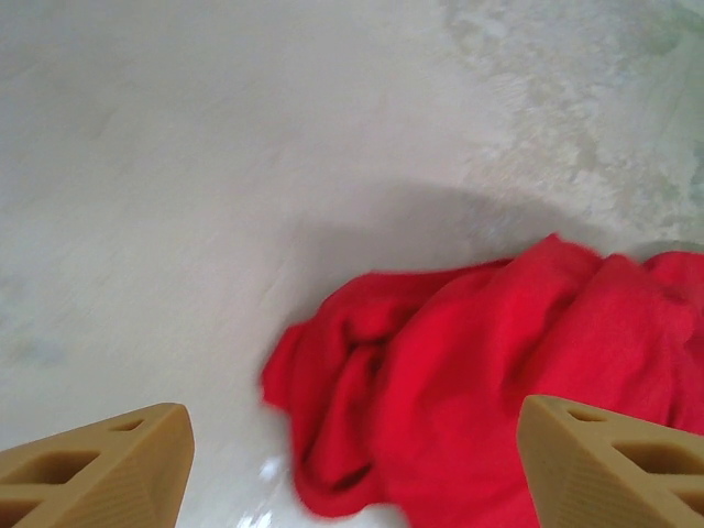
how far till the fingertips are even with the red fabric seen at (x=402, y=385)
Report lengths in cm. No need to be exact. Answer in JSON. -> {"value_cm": 7}
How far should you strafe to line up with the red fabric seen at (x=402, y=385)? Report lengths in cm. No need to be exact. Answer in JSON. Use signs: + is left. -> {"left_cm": -2}
